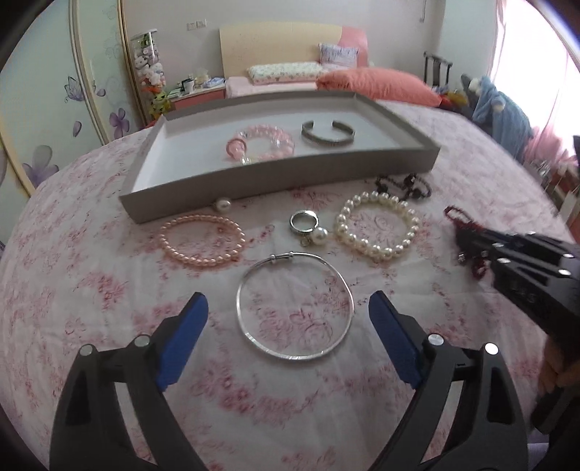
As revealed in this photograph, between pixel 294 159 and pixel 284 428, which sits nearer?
pixel 284 428

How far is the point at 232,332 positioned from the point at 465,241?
7.44 inches

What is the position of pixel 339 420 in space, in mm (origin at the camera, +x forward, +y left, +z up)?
(85, -27, -97)

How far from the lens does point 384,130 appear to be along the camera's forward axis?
28.0 cm

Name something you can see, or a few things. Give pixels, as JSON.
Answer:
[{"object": "silver bangle", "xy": [294, 306]}]

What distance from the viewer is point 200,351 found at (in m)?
0.110

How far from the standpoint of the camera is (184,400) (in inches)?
3.52

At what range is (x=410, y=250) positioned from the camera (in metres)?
0.154

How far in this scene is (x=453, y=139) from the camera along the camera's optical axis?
0.303m

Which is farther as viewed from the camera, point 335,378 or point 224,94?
point 224,94

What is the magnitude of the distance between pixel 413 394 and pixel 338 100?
40.1 cm

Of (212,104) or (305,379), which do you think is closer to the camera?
(305,379)

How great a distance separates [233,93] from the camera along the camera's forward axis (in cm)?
135.8

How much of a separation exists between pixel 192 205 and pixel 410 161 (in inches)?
8.54

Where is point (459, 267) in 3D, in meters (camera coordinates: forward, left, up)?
(0.141, -0.138, -0.026)

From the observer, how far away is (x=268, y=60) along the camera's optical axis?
1609 millimetres

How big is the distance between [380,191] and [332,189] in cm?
4.4

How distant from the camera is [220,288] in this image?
0.136 metres
